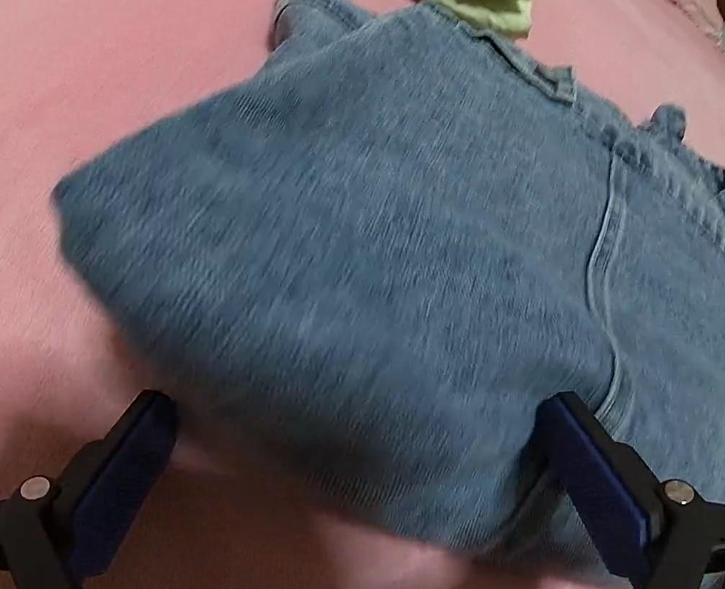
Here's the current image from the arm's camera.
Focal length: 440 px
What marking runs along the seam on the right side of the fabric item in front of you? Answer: A pale line of stitching
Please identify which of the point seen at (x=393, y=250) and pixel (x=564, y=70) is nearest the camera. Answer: The point seen at (x=393, y=250)
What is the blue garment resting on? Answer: The blue garment is resting on a pink surface.
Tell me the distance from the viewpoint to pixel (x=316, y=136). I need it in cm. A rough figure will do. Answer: 12 centimetres
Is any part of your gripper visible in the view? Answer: Yes, both of your gripper's fingers are visible near the bottom of the view.
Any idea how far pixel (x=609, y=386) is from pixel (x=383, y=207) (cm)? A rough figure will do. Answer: 9 centimetres
